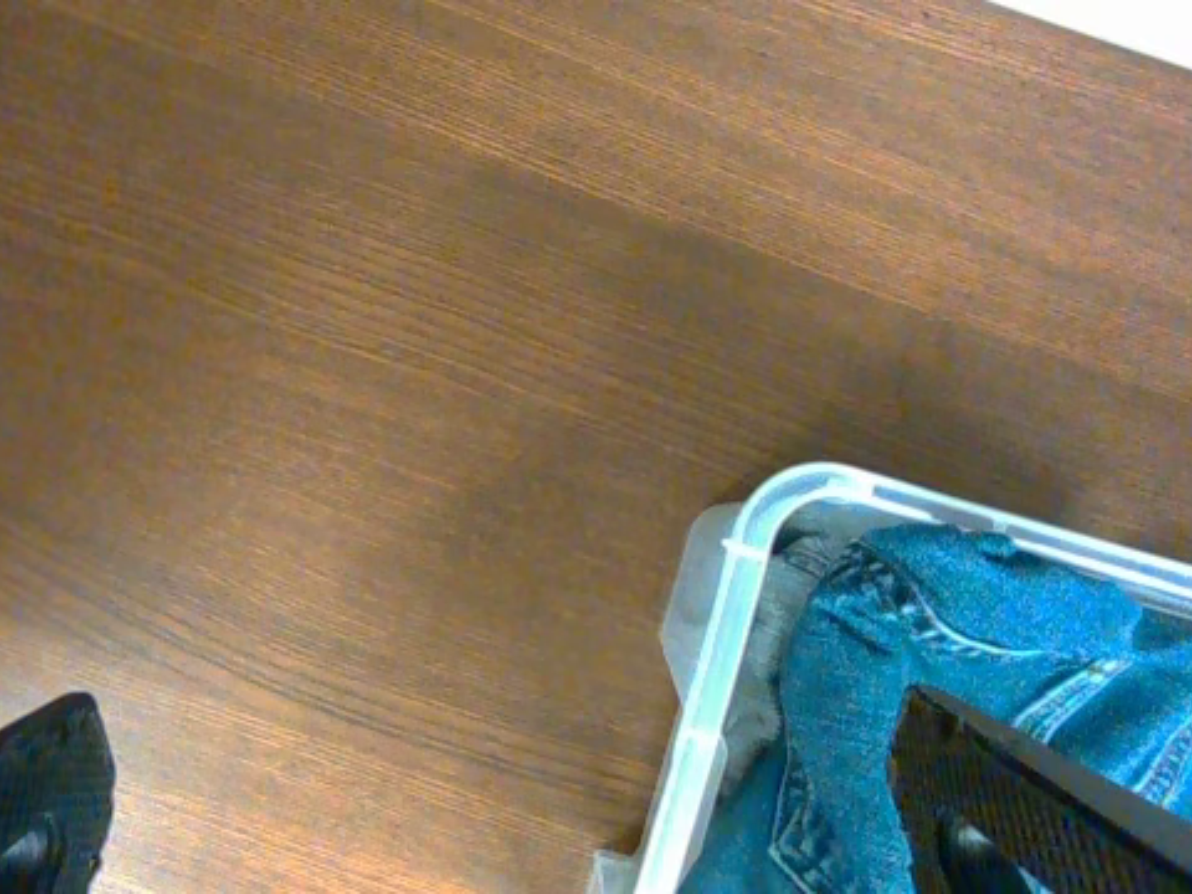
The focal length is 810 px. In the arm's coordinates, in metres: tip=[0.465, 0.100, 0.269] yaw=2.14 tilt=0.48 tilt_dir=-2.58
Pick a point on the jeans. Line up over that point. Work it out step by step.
Jeans: pixel (1141, 691)
Going straight down, the gripper lands at: (499, 537)
Gap right in the picture ≈ 0.216 m
Gap up in the picture ≈ -0.041 m
Picture right, in the arm's axes = (cos(yaw), sin(yaw)) = (cos(2.14), sin(2.14)) = (-0.539, 0.842)
Picture up, in the arm's axes = (-sin(yaw), cos(yaw)) = (-0.842, -0.539)
Move = gap right × picture right + gap up × picture up = 0.216 × (-0.539, 0.842) + (-0.041) × (-0.842, -0.539) = (-0.082, 0.204) m
New position = tip + move = (0.465, 0.100) + (-0.082, 0.204) = (0.383, 0.304) m
Distance to move = √((-0.082)² + 0.204²) = 0.220 m
Lined up before moving (within 0.02 m)? 0.220 ≥ 0.02, so no
